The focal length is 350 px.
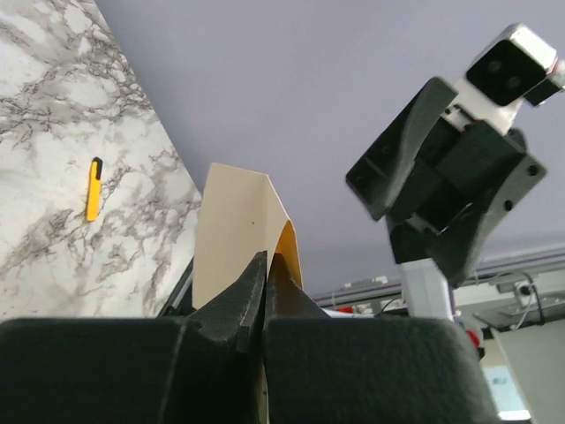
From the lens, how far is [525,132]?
2.019 ft

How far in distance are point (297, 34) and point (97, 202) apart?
0.426 metres

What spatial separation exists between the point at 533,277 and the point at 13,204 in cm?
92.1

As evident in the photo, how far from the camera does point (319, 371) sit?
0.030 metres

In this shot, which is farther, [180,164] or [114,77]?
[180,164]

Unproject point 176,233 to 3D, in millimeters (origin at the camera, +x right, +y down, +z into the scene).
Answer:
(-204, 32, 646)

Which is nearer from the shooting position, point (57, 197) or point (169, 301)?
point (57, 197)

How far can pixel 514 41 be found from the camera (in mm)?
232

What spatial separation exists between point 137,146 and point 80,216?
0.621 ft

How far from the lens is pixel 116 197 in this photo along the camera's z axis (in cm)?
52.9

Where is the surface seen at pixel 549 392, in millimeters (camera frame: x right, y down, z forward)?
(1734, 1157, 2251)

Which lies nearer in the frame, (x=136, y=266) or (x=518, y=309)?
(x=136, y=266)

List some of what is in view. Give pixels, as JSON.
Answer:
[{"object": "sheet", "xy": [231, 221]}]

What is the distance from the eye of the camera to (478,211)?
235 millimetres

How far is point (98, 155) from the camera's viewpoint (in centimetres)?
51.5

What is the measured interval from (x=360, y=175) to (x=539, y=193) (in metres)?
0.610

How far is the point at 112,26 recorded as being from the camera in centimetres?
62.3

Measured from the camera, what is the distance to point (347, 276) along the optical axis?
87.5cm
